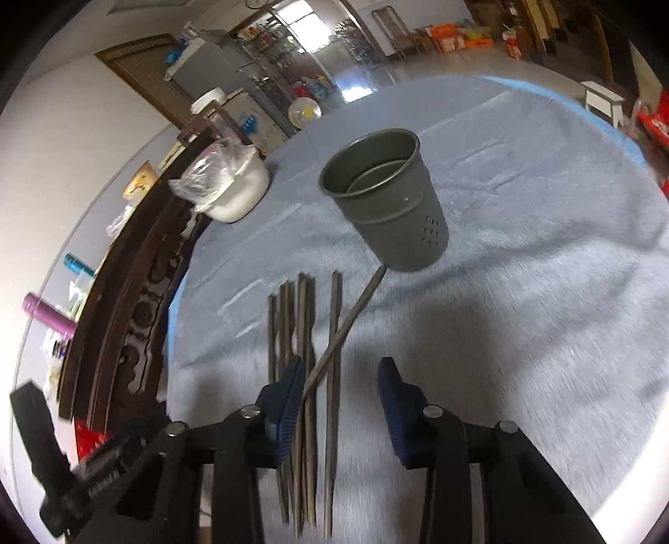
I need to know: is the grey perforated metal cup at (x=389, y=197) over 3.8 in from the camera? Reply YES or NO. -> YES
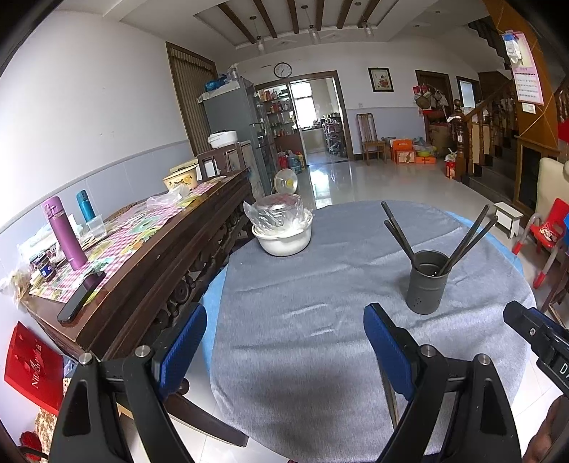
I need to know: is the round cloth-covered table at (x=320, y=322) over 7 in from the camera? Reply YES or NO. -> YES
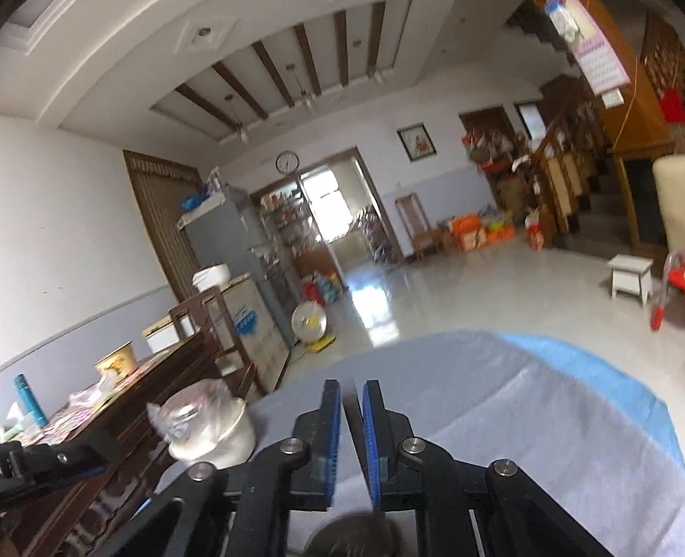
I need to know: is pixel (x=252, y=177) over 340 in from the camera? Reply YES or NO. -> NO
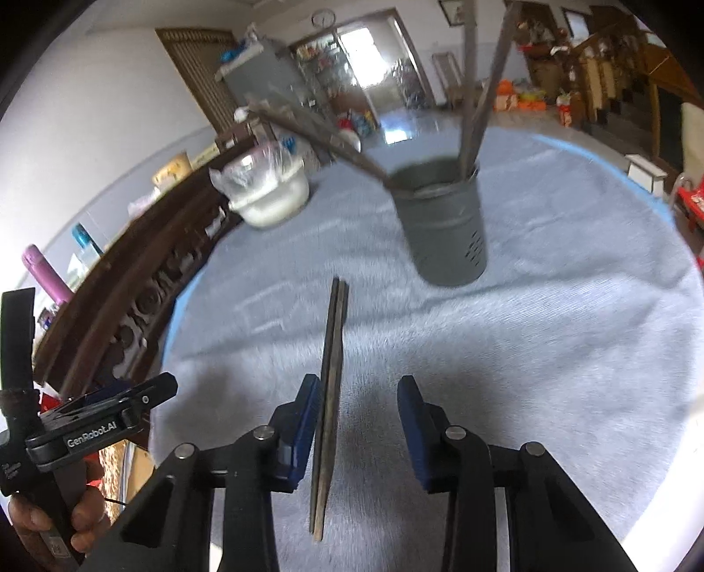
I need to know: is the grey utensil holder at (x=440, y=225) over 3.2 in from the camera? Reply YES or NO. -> YES
